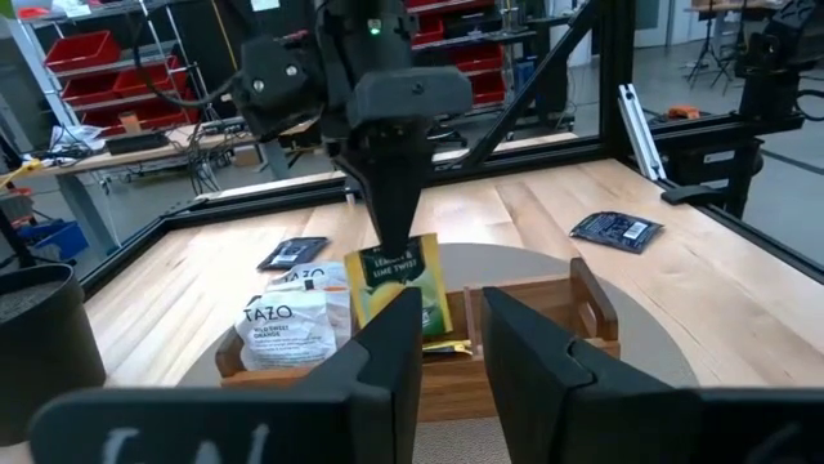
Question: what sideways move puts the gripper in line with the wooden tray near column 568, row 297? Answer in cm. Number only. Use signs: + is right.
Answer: +9.8

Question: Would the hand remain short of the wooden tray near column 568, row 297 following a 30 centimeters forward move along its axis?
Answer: No.

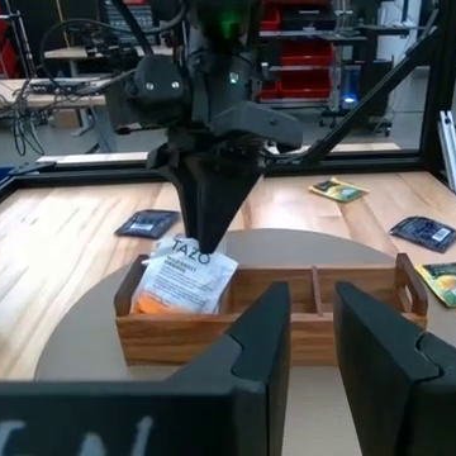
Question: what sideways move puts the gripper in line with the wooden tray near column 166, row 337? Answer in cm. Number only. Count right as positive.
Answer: -9.7

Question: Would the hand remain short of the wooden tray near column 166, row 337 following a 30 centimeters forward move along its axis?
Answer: No.

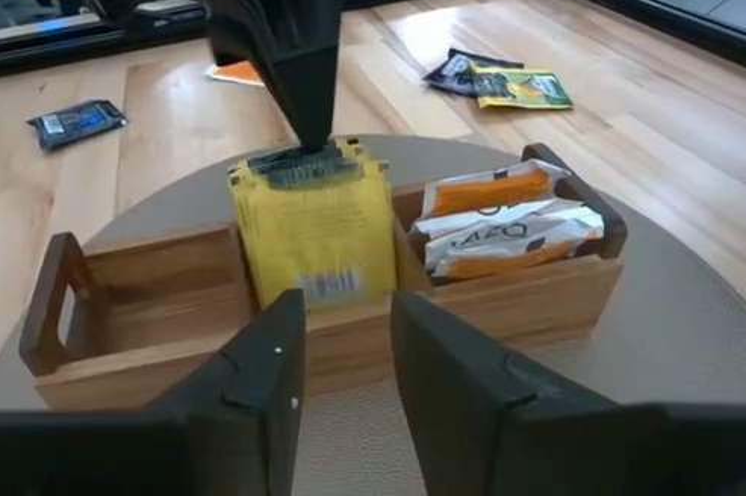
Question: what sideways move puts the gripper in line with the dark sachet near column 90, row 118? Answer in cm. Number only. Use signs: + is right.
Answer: -20.6

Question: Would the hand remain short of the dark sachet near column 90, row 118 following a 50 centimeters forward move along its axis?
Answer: No.

